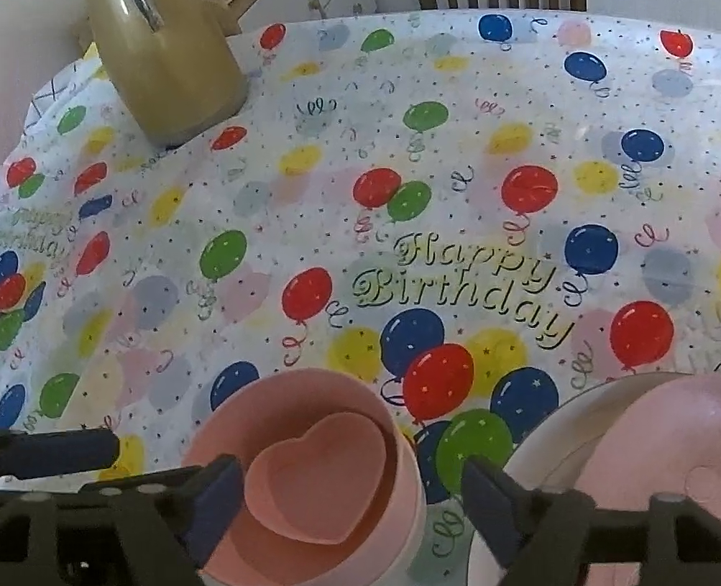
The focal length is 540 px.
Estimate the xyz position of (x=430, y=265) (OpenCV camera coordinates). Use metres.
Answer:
(0.051, -0.020, 0.393)

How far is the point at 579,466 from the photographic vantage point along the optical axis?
0.839 feet

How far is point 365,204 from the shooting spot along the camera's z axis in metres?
0.446

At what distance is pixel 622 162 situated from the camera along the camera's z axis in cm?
40.4

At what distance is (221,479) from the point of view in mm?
112

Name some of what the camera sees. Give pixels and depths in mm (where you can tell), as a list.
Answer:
- glass carafe (157, 46)
- pink bear-shaped plate (711, 470): 230 mm
- white plate (545, 434): 261 mm

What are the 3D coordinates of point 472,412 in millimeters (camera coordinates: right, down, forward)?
(69, 72, 316)

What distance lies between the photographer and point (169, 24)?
1.626 feet

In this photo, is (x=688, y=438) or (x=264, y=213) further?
(x=264, y=213)

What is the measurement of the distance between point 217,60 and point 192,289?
29.1 cm

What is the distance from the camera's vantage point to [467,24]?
0.583 metres

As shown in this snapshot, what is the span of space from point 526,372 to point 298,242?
0.707 feet

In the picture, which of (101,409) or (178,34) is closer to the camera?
(101,409)

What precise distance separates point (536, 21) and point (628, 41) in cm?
11.0

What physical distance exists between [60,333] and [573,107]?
527 mm

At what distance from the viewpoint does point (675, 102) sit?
0.434 meters

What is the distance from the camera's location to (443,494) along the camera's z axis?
0.290m

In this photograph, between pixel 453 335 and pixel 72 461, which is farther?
pixel 453 335
